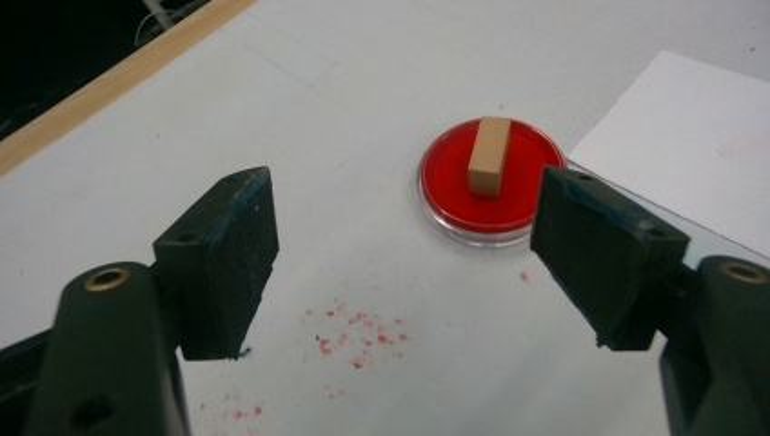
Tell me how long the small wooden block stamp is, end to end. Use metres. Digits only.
0.041
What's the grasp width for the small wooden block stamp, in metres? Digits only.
0.015
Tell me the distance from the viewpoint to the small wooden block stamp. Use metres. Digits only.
0.190
